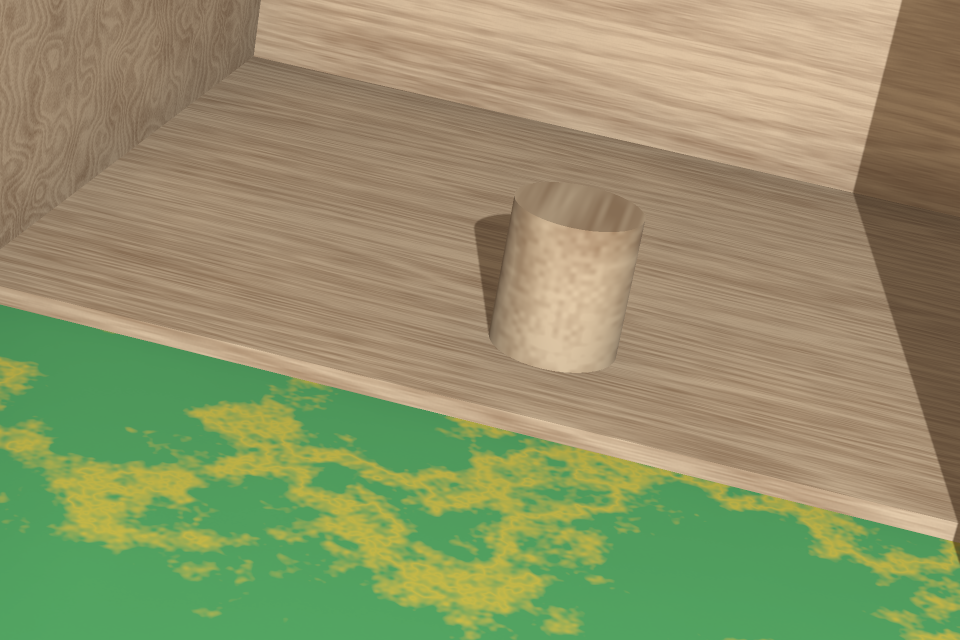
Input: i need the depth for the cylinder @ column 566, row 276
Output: ~24.6 inches
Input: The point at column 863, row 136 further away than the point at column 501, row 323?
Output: yes
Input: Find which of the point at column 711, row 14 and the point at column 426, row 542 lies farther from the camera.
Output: the point at column 711, row 14
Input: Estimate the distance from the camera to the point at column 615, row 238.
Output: ~24.5 inches
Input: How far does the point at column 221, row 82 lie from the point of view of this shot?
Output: ~33.3 inches
